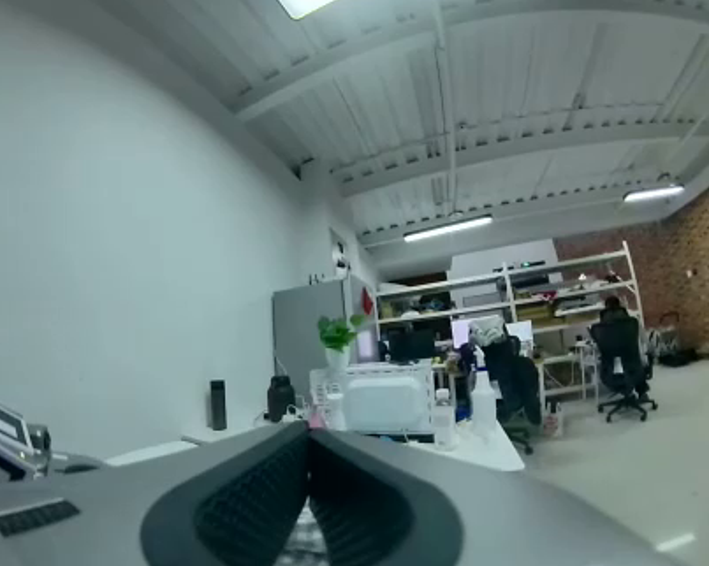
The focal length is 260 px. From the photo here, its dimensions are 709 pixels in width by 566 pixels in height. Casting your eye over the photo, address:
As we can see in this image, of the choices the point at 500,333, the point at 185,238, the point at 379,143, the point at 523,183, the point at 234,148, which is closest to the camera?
the point at 185,238

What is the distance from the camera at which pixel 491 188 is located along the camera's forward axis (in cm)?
336.5

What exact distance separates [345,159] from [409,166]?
2.280 ft

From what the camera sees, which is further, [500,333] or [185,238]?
[500,333]

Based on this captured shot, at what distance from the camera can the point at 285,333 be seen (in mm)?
1587

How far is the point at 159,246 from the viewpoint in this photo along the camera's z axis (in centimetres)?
93.9

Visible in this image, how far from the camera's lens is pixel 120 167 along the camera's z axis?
0.78 metres

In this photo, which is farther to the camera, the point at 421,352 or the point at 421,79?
the point at 421,352

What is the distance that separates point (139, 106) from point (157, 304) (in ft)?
3.19

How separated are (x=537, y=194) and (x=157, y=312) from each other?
464.3 cm

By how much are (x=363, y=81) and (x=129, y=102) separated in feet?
5.07

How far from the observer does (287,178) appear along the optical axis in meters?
2.22

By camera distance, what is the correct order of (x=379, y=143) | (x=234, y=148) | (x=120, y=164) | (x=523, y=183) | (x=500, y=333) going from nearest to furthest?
(x=120, y=164) < (x=234, y=148) < (x=500, y=333) < (x=379, y=143) < (x=523, y=183)

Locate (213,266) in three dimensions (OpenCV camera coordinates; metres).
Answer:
(-0.722, -0.094, 1.240)

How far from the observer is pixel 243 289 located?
1.44 m

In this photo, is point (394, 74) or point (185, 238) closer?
point (185, 238)

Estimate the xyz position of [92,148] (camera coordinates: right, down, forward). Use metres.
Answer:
(-0.977, -0.550, 0.659)

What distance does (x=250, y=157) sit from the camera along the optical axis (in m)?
1.72

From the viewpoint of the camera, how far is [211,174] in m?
1.32

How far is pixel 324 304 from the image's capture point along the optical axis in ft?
5.03

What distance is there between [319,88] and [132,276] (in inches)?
70.93

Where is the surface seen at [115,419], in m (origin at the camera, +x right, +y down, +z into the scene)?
(-0.814, 0.476, 0.619)

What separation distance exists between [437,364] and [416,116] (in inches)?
107.19
